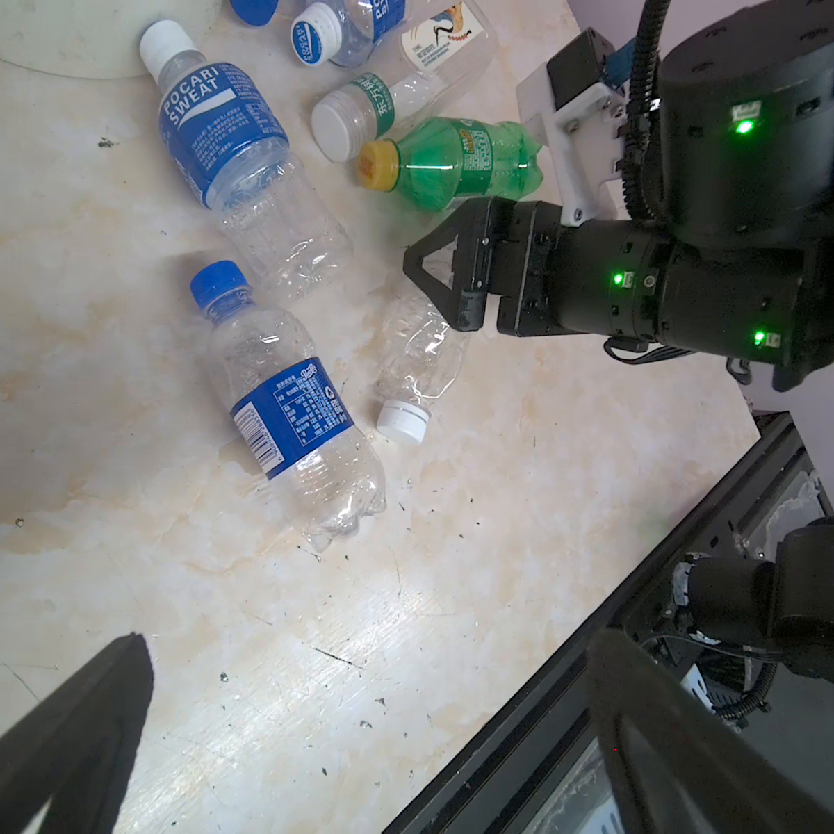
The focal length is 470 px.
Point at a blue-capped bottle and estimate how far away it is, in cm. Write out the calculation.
Position in the image: (313, 453)
Edges: (236, 424), (326, 374)
Size in the image = √((326 - 236)² + (424 - 374)²) = 103 px
True size ≈ 5.4 cm
Distance = focal length × true size / size in the image = 470 × 5.4 / 103 = 24.6 cm
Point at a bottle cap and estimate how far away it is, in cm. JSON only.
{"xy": [401, 421], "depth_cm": 29.8}
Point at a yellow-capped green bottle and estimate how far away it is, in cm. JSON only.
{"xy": [461, 158], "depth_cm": 33.3}
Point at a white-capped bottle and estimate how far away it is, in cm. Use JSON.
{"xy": [429, 59], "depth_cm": 33.9}
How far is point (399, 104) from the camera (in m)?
0.34
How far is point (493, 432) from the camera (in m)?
0.37
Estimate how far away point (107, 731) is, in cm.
8.3
